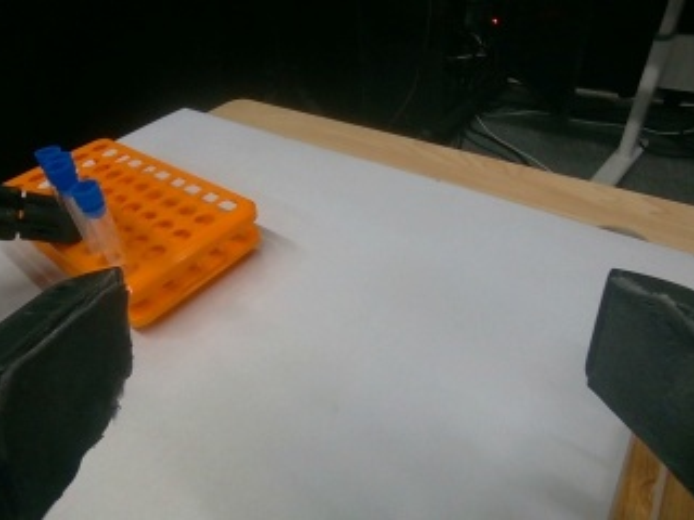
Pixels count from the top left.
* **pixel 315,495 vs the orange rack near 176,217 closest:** pixel 315,495
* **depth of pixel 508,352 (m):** 0.291
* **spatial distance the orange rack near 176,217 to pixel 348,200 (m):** 0.156
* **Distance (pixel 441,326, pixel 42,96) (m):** 1.060
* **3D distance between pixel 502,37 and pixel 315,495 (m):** 2.050
